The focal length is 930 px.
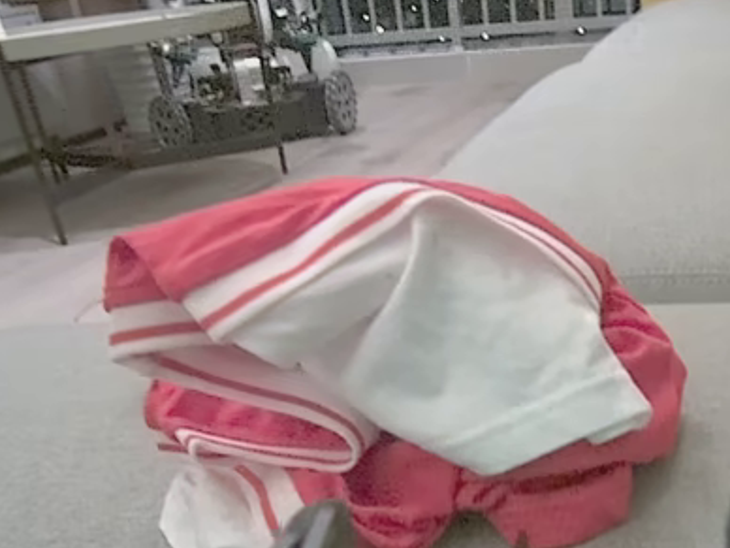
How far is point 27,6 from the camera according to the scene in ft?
10.812

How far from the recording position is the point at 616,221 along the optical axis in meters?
0.744

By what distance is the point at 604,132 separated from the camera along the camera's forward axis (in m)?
1.016

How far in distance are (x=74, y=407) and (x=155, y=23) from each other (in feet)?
6.934

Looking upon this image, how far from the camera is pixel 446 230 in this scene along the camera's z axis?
29.7cm

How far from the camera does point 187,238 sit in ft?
0.976

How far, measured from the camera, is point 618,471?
0.301 metres

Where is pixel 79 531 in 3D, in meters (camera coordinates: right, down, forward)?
(-0.110, 0.100, 0.368)

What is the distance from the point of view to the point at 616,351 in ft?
1.054

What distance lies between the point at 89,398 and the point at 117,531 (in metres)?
0.147

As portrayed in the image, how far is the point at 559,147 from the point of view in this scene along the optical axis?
3.198 ft

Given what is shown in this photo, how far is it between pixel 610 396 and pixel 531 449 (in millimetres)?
30

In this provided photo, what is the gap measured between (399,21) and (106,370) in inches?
163.30

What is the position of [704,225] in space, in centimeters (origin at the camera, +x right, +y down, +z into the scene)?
(26.3, -4.1, 70.8)

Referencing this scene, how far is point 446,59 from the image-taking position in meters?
4.310

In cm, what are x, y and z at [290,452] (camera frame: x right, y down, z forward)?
(-2.5, 6.0, 31.2)
